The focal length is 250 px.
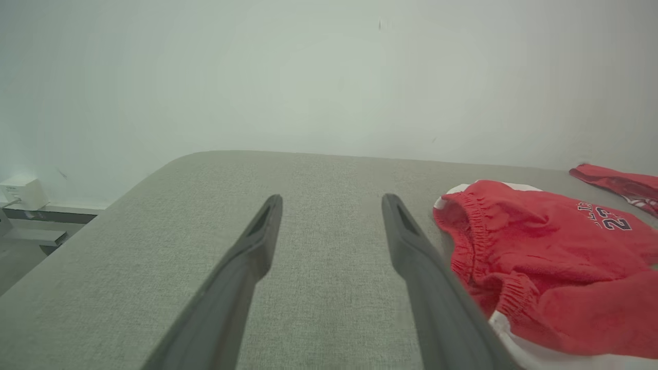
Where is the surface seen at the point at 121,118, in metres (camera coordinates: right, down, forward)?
(-0.545, -0.200, 0.627)

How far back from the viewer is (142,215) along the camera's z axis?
0.316m

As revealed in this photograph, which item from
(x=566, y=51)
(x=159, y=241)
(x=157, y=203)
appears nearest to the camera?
(x=159, y=241)

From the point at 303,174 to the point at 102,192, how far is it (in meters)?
0.729

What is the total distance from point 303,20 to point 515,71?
514 millimetres

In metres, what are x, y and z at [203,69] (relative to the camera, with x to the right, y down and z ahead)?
(-0.299, -0.297, 0.576)

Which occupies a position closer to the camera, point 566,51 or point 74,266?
point 74,266

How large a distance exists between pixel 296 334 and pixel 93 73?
2.564 ft

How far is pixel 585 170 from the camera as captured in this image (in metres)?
0.492

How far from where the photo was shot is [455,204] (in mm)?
294

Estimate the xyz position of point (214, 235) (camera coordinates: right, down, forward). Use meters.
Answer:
(-0.131, 0.045, 0.280)

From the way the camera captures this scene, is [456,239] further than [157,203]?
No

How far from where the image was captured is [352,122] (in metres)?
0.641

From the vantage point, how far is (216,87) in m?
0.596

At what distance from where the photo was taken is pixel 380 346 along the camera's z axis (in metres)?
0.194

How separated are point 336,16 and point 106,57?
547 mm

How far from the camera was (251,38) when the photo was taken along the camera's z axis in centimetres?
54.8

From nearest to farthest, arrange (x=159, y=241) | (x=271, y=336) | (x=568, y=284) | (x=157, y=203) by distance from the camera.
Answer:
1. (x=271, y=336)
2. (x=568, y=284)
3. (x=159, y=241)
4. (x=157, y=203)

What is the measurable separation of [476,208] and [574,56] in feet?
2.071

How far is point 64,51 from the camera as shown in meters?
0.547

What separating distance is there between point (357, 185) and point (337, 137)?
315 mm

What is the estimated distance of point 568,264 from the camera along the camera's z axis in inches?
9.22

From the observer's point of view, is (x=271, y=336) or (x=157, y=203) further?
(x=157, y=203)
